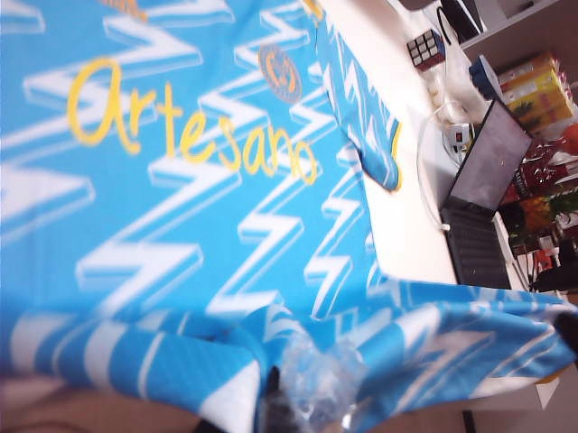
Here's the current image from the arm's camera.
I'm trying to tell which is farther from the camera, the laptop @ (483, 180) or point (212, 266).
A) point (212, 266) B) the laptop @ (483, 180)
B
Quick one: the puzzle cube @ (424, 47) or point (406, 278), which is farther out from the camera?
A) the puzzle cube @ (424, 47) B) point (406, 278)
A
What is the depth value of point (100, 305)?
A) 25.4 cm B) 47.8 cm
A
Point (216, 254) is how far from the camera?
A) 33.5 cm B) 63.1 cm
A
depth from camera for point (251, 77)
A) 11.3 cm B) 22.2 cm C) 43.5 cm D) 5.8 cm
C
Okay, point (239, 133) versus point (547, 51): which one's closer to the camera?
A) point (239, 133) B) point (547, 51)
A
